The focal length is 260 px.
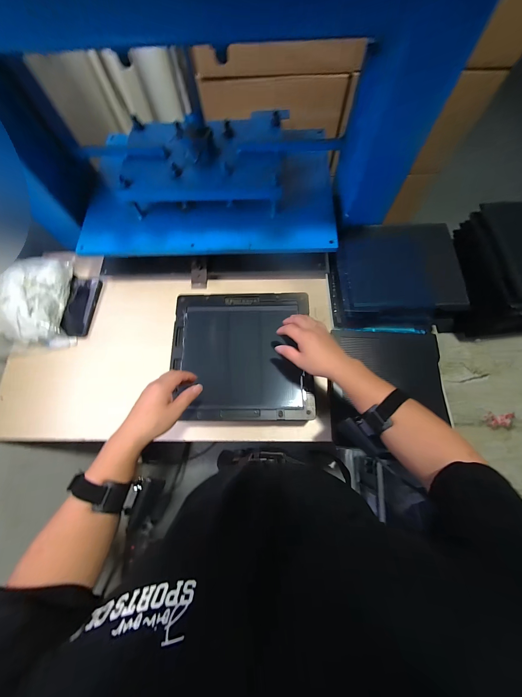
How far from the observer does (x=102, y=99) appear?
38.67 inches

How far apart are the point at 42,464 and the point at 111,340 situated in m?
0.349

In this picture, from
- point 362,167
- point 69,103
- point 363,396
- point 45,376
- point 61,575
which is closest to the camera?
point 61,575

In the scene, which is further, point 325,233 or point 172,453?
point 172,453

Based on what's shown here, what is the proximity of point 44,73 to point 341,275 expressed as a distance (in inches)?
47.58

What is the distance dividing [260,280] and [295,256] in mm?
108

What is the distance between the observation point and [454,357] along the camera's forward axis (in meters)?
0.653

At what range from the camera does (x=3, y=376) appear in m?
0.589

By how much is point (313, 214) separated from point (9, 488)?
917 mm

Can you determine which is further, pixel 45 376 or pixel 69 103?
pixel 69 103

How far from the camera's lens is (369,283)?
55.9 centimetres

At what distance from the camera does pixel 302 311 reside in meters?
0.559

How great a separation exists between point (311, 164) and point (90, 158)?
56.1 centimetres

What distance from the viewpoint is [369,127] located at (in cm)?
46.2

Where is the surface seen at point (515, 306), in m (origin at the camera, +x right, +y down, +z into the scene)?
(0.488, -0.080, 0.497)

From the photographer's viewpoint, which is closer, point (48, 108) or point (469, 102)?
point (48, 108)

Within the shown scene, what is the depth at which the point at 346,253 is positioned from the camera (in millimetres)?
605

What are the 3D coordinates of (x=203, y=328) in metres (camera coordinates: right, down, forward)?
(-0.123, -0.043, 0.554)

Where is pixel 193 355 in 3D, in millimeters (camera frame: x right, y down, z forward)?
(-141, 15, 536)

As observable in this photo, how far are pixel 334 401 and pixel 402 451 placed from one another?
215mm

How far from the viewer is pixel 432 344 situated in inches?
22.46

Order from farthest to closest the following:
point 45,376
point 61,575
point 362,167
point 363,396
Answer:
1. point 45,376
2. point 362,167
3. point 363,396
4. point 61,575

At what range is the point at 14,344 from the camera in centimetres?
60.8
